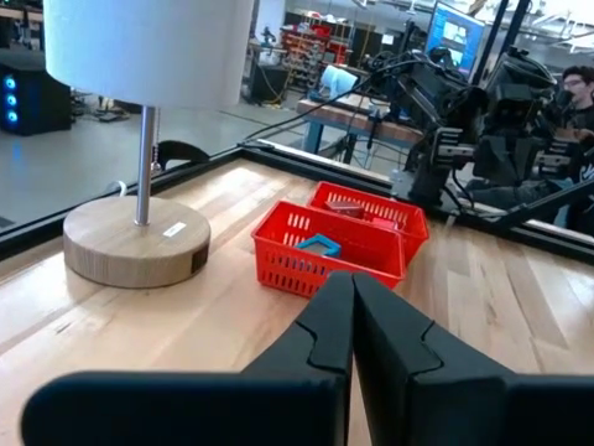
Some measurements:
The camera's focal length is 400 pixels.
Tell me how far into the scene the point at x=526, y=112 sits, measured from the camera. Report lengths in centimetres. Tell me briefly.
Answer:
In camera coordinates, the point at x=526, y=112 has a depth of 49.7 centimetres.
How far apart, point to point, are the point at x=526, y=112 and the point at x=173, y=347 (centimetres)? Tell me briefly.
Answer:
The point at x=526, y=112 and the point at x=173, y=347 are 49.1 centimetres apart.
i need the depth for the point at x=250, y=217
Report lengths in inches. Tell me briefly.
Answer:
Looking through the camera, the point at x=250, y=217 is about 19.0 inches away.
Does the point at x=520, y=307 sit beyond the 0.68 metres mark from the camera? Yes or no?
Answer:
No
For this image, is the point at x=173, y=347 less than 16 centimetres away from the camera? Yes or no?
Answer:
No
